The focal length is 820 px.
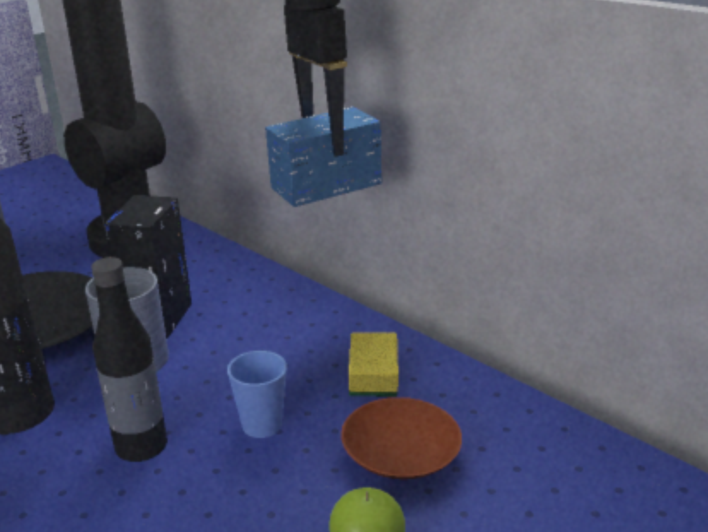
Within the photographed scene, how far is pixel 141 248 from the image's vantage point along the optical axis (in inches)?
40.40

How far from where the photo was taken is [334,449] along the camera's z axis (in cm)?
89.5

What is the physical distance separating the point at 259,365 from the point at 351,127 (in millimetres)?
293

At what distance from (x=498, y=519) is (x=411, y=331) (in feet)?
1.129

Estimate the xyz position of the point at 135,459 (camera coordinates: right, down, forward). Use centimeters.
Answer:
(-23.9, 21.2, 87.4)

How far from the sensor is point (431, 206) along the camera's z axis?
41.90 inches

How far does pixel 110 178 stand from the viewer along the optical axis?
122.3 centimetres

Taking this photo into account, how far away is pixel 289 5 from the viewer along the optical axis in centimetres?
88.9

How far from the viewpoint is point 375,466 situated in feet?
2.834

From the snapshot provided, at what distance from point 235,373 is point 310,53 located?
14.23 inches

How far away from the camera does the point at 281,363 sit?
2.977 feet

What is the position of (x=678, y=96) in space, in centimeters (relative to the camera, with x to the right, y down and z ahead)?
(30.0, -15.7, 79.6)

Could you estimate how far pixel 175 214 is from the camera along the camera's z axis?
42.62 inches

